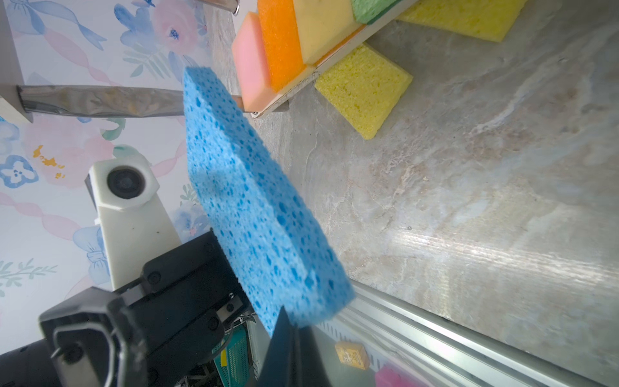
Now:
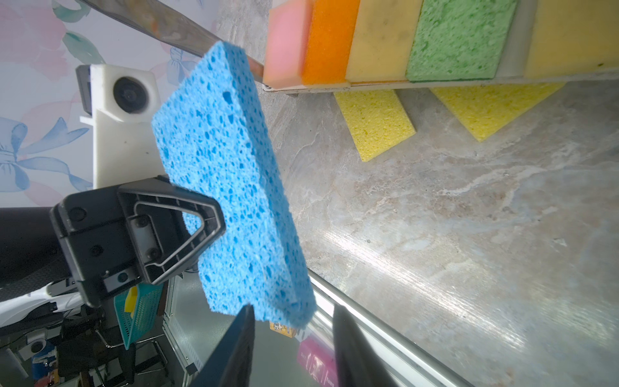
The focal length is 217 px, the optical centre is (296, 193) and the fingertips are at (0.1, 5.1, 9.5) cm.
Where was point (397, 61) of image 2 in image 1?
[341, 11]
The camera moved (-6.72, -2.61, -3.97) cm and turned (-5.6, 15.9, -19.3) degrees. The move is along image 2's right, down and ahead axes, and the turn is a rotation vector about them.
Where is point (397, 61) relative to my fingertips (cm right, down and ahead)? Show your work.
In image 1: (341, 11)
Lens distortion: small
Without the rotation = (341, 11) rotated by (5.6, -15.9, 19.3) degrees = (345, 1)
Disparity in y = 1 - 61 = -60 px
Pixels from centre = 1 - 193 = -192 px
Depth = (focal length * move down - pixels from centre * move ahead) / disparity = (217 * (-2.61) - (-192) * (-3.97)) / (-60) = (-566.37 - 762.24) / (-60) = -1328.61 / (-60) = 22.1 cm
Right of the camera: about 10.4 cm
Down from the camera: about -12.6 cm
Offset = (right, down, depth) - fingertips = (10.4, -12.6, 22.1) - (0.1, 5.1, 9.5) = (10.3, -17.7, 12.6) cm
Between the fingers? no
